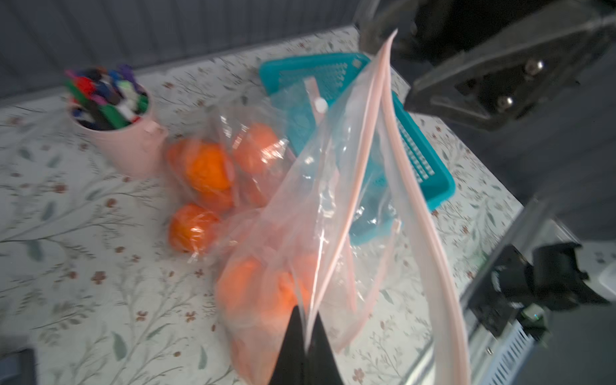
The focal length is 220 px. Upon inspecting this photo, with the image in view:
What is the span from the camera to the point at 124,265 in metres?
0.319

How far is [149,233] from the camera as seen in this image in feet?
1.125

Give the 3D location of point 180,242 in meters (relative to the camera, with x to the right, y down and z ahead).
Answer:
(-0.176, 0.064, 0.306)

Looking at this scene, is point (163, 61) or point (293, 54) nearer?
point (163, 61)

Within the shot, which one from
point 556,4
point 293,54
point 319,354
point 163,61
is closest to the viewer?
point 319,354

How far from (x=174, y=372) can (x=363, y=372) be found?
0.870ft

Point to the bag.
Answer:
(333, 197)

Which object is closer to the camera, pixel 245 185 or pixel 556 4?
pixel 556 4

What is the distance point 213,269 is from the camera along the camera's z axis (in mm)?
347

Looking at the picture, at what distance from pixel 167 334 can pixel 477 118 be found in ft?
1.321

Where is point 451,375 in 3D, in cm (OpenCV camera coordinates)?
(6.1, 7.3, 9.8)

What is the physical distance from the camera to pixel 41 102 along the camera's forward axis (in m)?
0.378

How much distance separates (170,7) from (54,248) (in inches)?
17.41

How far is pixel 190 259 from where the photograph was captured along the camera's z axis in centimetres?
33.7

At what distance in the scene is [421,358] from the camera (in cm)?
37.6

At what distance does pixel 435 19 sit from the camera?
0.149 meters

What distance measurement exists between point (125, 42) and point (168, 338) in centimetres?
51.0

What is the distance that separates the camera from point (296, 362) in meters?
0.066
